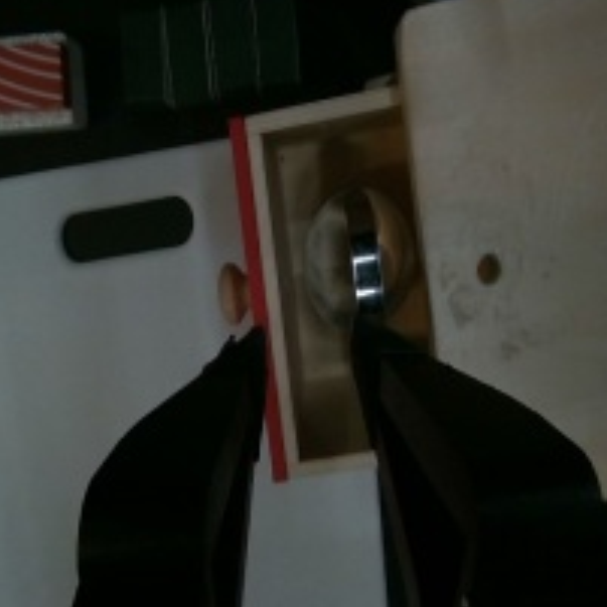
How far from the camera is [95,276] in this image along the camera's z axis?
11.28 inches

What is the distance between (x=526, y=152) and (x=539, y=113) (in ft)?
0.041

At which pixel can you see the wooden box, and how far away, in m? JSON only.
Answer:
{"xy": [548, 179], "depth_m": 0.195}

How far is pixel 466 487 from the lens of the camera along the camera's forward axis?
7.4 cm

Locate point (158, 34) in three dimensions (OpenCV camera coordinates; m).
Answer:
(-0.075, -0.105, 0.240)

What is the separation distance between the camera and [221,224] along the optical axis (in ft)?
0.937

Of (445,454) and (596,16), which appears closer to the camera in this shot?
(445,454)

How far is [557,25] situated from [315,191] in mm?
135

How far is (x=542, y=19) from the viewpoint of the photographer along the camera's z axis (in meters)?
0.191

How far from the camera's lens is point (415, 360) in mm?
111

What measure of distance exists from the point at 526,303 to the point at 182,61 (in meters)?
0.186

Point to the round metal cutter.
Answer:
(366, 246)

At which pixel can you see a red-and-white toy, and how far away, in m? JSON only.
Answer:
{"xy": [1, 80], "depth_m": 0.240}

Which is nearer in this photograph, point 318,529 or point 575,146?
point 575,146

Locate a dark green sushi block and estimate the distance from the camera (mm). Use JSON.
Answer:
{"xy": [200, 43], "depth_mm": 240}

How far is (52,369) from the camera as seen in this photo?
290 millimetres

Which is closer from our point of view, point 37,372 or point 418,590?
point 418,590

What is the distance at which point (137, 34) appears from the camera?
240 millimetres

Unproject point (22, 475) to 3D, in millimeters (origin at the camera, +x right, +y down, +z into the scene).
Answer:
(-181, 83, 295)

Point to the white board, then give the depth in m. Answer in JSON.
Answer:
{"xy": [49, 360], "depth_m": 0.290}

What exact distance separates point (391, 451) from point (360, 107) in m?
0.127

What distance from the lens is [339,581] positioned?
1.005 ft
